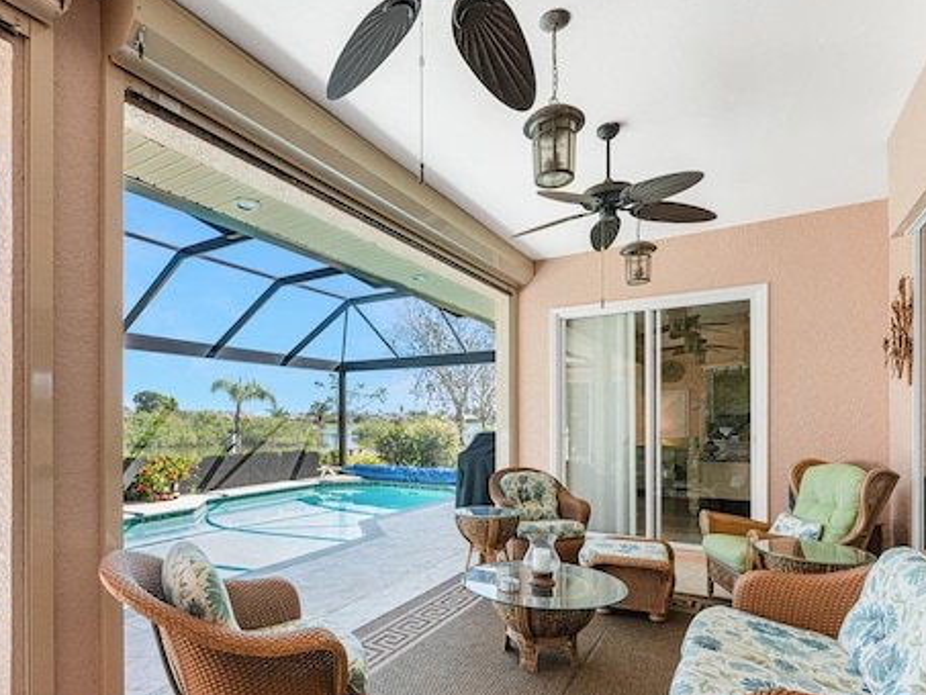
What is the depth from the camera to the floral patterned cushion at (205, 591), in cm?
160.6
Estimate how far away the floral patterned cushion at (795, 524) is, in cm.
336.9
